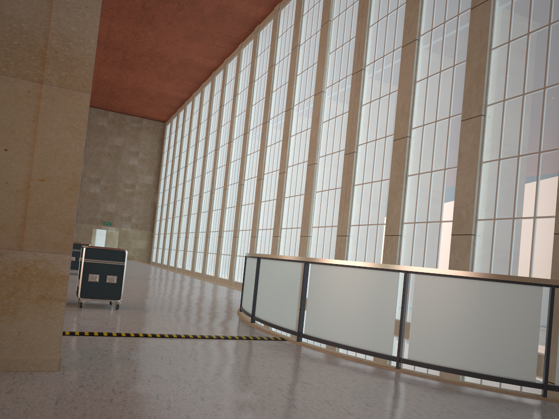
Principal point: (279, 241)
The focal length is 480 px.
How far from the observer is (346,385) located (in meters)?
6.75

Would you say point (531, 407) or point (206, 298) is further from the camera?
point (206, 298)

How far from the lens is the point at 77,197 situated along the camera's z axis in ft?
20.0

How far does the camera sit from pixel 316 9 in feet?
82.3

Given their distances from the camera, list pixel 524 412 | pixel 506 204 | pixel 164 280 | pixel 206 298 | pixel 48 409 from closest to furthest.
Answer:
pixel 48 409 < pixel 524 412 < pixel 506 204 < pixel 206 298 < pixel 164 280

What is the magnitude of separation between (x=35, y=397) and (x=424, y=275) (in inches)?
233

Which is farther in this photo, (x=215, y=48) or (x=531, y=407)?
(x=215, y=48)

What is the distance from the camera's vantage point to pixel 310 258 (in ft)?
32.2

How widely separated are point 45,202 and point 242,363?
3.65 m

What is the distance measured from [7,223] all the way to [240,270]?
2532 centimetres

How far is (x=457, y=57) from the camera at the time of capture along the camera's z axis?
1539cm

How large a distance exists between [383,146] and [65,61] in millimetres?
14180

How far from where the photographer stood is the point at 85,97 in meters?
6.14

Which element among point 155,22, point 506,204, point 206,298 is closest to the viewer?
point 506,204

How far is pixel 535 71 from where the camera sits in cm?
1272

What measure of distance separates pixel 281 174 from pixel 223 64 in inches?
693

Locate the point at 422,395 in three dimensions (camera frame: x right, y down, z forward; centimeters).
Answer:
(197, 212, 663)

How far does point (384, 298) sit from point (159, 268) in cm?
3550

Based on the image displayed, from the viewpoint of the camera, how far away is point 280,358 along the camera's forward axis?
8145 millimetres

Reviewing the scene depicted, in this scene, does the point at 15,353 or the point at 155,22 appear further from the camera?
the point at 155,22

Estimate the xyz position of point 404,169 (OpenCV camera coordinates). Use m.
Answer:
(4.40, -2.50, 16.95)

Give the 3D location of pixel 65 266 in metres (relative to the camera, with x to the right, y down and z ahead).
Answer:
(-2.68, 0.32, 6.06)

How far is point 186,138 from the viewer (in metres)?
49.0
